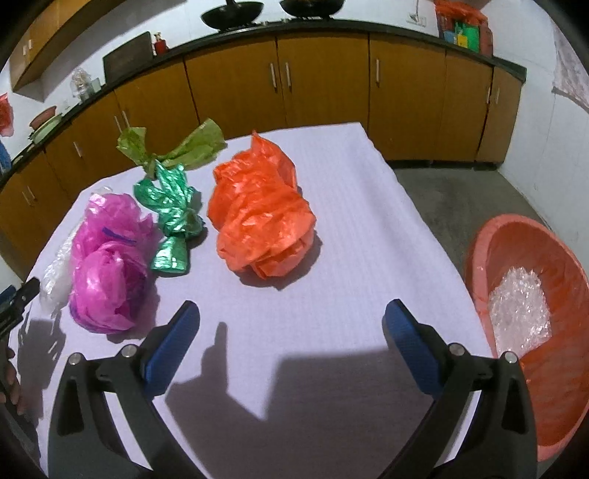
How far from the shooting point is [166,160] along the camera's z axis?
280mm

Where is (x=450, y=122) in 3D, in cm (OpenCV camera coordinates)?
(83.6, -62.2, 86.2)

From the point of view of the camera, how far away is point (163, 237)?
0.183m

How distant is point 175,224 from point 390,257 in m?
0.165

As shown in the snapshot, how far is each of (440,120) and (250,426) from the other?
1.310 metres

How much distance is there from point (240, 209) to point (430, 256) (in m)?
0.127

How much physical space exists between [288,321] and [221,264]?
7.0 centimetres

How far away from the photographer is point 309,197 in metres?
0.205

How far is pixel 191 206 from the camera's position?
222mm

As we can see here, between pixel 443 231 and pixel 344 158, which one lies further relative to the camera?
pixel 443 231

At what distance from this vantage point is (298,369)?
0.362ft

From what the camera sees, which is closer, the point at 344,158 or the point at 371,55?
the point at 344,158

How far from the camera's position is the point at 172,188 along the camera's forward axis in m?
0.191

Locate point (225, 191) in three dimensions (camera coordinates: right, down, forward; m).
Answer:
(-0.041, -0.029, 0.130)

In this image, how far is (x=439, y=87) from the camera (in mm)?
729

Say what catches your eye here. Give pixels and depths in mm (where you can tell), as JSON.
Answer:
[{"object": "white table", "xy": [353, 235], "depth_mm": 169}, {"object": "clear bag", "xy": [57, 274]}, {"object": "dark green bag", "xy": [171, 217], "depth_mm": 163}, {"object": "pink bag", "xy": [107, 269], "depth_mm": 103}, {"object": "orange bag", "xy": [261, 217], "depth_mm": 121}, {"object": "red basin", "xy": [545, 331]}]

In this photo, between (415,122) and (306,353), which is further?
(415,122)

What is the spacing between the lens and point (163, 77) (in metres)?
0.645
